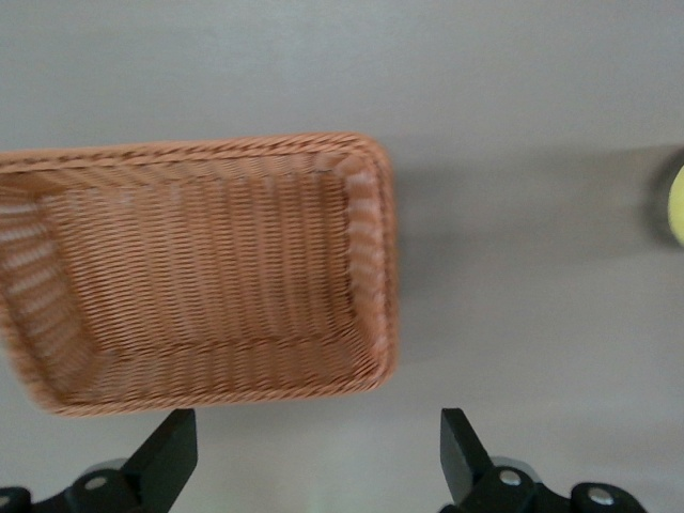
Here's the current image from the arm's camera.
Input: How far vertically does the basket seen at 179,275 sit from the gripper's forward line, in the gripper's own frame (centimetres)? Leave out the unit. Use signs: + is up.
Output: 2.7
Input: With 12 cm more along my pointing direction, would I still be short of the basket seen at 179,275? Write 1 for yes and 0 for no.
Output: 1
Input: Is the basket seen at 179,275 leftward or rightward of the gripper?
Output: left
